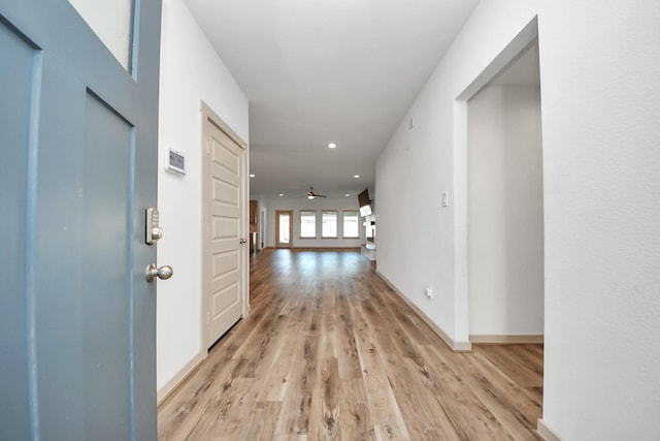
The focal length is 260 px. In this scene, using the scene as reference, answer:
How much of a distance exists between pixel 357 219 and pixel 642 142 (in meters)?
12.6

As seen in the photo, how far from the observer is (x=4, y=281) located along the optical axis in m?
0.40

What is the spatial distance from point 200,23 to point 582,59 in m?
2.41

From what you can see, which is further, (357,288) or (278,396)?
(357,288)

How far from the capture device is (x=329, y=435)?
132cm

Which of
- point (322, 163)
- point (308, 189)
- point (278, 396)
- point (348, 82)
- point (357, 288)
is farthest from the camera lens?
point (308, 189)

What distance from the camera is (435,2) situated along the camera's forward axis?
1.83m

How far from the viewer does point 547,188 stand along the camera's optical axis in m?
1.29

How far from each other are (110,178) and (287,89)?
2.70m

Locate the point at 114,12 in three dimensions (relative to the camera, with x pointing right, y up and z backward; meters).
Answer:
(-0.59, 0.57, -0.72)

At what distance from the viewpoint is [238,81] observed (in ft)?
9.26

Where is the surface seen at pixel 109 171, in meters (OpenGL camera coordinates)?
(-0.56, 0.12, -0.67)

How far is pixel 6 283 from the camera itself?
40cm

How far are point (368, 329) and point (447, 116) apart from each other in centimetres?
222

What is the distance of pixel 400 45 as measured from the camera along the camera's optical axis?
2271mm

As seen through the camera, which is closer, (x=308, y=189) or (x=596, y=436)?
(x=596, y=436)

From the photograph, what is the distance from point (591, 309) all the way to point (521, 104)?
2.15m

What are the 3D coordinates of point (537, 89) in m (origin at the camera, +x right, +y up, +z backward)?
(1.97, 1.24, -2.48)

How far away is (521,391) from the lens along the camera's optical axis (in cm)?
170

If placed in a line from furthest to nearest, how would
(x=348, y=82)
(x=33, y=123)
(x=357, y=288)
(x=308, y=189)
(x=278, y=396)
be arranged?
(x=308, y=189) > (x=357, y=288) > (x=348, y=82) > (x=278, y=396) > (x=33, y=123)

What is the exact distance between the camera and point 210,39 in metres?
2.20

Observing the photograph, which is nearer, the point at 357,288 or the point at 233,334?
the point at 233,334

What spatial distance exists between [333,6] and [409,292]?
3171 millimetres
